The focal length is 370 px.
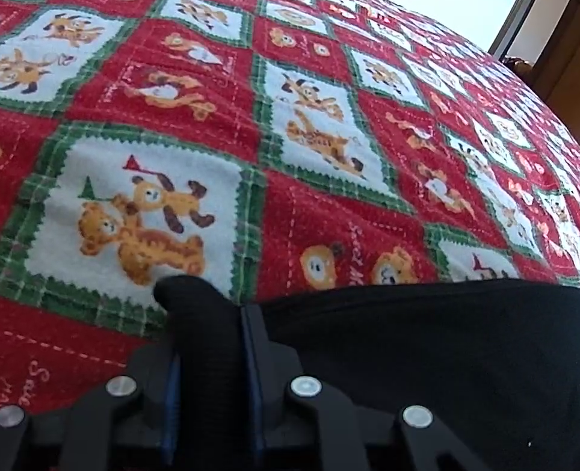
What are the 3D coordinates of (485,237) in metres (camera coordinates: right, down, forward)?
(0.135, 0.002, 0.227)

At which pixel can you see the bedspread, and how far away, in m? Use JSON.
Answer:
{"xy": [115, 102], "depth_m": 0.158}

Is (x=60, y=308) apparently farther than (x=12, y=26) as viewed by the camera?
No

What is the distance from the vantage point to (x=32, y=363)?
7.8 centimetres

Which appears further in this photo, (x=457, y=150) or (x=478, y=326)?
(x=457, y=150)

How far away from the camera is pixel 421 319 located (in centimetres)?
14.6

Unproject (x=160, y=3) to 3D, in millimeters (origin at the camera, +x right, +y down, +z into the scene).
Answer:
(-107, -212, 272)

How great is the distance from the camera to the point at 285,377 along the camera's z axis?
0.272 ft

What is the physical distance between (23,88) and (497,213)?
334 millimetres

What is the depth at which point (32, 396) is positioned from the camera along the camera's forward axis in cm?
7.3

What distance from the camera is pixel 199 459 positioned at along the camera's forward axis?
0.08m

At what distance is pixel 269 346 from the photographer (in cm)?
9.4

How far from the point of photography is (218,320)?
4.00 inches

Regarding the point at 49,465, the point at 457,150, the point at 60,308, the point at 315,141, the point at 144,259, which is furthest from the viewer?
the point at 457,150

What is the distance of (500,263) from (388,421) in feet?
0.60

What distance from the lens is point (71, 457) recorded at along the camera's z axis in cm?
4.8

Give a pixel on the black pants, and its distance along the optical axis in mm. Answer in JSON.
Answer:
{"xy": [452, 355], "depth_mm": 144}

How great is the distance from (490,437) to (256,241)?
136 millimetres

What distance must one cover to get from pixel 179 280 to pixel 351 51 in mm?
355
